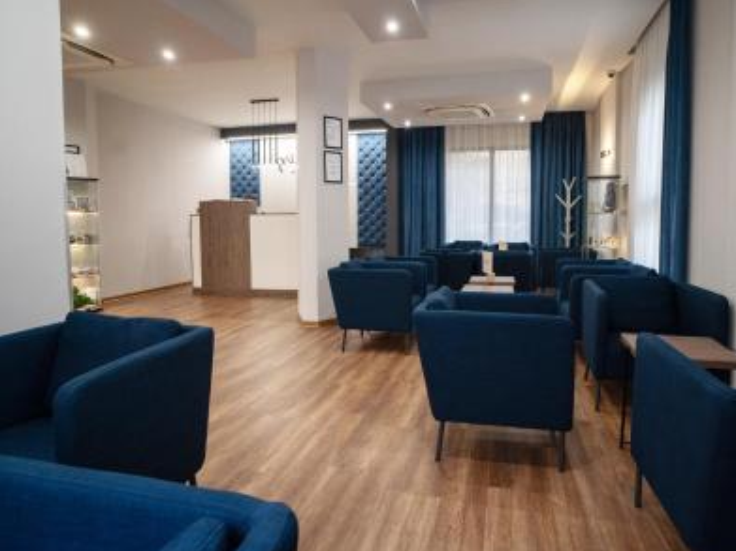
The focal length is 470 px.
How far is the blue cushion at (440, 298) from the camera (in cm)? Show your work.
Edges: (421, 304), (455, 304)
Physical size ~ 19.7 cm
Size in pixels = 455 - 421 = 34 px
Distance = focal length * physical size / size in pixels = 470 * 19.7 / 34 = 272.3 cm
